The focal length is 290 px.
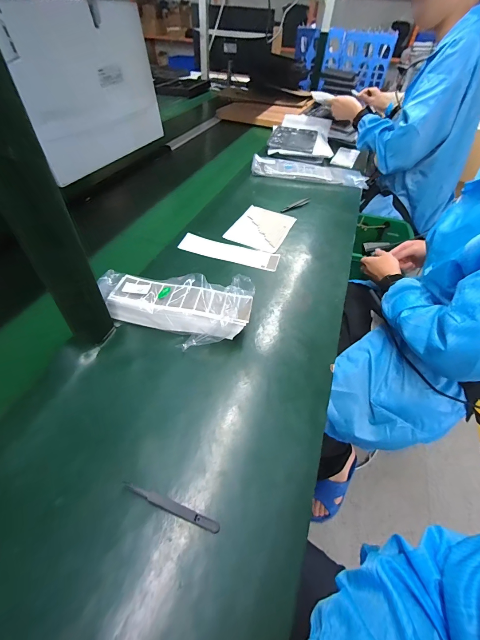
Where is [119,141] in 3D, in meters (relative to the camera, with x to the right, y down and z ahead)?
(-0.331, -0.491, 0.795)

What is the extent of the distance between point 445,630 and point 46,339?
0.966m

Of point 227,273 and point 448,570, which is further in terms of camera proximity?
point 227,273

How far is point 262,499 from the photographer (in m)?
0.330

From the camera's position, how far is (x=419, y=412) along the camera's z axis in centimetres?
57.8

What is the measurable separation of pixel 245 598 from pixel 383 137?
3.999 ft

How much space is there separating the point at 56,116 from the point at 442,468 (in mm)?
1551

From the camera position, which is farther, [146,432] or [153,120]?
[153,120]

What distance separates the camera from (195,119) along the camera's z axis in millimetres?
1858

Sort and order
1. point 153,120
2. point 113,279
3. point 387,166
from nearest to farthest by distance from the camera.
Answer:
point 113,279 → point 153,120 → point 387,166

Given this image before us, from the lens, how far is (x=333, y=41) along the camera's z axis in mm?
1613

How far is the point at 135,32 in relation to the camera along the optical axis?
2.229 ft

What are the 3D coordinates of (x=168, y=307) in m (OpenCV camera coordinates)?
(-0.111, -0.020, 0.452)

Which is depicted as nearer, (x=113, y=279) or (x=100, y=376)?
(x=100, y=376)

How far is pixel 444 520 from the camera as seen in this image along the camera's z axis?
963 millimetres

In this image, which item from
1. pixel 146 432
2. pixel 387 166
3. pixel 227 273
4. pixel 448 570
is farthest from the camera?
pixel 387 166

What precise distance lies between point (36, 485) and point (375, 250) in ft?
2.683

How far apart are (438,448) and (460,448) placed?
0.088m

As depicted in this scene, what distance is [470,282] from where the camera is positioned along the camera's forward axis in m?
0.394

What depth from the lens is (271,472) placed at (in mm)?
350

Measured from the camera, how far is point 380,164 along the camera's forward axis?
1.011 metres

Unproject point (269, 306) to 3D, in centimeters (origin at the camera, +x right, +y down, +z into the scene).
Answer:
(5.5, -2.5, 53.8)

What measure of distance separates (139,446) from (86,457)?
0.060 meters
